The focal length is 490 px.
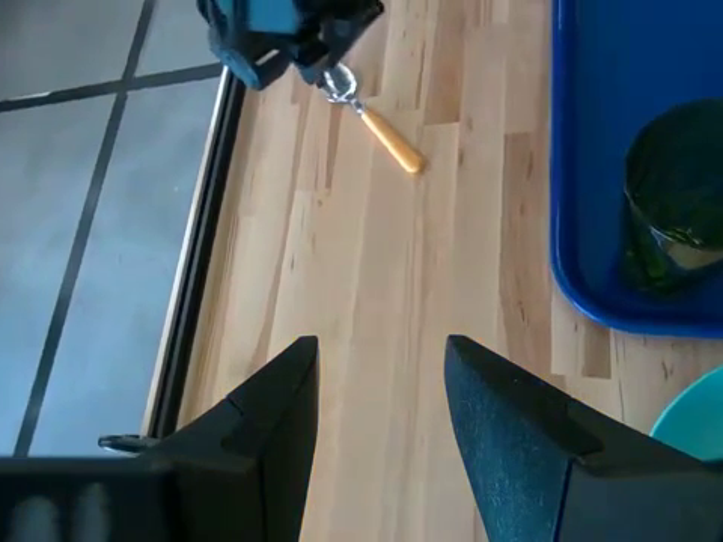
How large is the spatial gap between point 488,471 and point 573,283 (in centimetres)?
35.7

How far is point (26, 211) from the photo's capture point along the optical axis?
6.867 feet

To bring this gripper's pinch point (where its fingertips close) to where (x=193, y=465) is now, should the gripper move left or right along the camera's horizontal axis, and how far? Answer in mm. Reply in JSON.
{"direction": "left", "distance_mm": 19}

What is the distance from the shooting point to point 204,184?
581 mm

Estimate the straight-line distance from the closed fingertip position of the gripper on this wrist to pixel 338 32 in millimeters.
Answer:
333

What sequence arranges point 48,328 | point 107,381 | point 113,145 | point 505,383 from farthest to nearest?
point 113,145 → point 48,328 → point 107,381 → point 505,383

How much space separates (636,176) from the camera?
0.953ft

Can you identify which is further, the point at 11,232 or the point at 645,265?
the point at 11,232

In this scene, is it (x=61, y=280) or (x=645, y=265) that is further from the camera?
(x=61, y=280)

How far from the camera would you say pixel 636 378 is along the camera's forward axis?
38.6 cm

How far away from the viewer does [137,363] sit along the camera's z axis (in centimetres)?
163.8

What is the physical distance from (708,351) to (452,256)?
0.21m

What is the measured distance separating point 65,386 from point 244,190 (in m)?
1.57

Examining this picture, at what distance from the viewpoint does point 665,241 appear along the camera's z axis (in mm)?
270

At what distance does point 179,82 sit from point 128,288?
889mm

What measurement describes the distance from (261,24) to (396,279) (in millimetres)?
255

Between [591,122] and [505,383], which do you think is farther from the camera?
[591,122]

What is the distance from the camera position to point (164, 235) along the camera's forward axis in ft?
5.80

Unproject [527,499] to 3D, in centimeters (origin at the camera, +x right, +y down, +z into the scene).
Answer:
(2.4, 3.3, 7.1)

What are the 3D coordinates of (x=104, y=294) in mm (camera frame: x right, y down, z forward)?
(-966, 87, 1789)

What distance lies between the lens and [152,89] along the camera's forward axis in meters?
2.04

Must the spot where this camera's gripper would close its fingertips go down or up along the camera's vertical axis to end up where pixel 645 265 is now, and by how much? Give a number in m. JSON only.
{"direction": "up", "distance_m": 0.024}

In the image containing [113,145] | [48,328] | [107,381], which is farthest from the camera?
[113,145]

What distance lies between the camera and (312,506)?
0.44m

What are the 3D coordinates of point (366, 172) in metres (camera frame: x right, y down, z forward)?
(0.005, -0.106, 0.526)

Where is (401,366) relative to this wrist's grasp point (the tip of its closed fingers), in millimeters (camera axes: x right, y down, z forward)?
(30, 68, 341)

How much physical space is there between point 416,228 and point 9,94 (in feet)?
9.21
